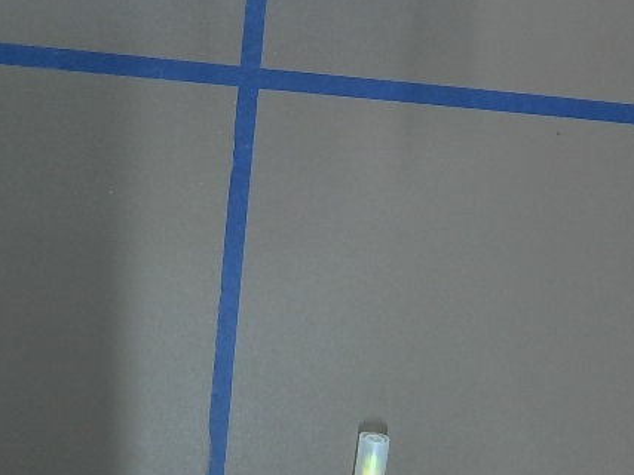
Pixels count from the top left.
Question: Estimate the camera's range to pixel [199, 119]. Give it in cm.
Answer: It's 33.5cm away.

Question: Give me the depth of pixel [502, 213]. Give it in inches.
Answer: The camera is 14.1in from pixel [502, 213].

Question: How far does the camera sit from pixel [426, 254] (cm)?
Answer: The depth is 35.7cm.

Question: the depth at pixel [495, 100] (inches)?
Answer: Looks like 13.8in.

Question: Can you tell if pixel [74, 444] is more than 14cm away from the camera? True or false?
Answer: true

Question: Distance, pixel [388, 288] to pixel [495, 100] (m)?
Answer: My estimate is 0.111m.

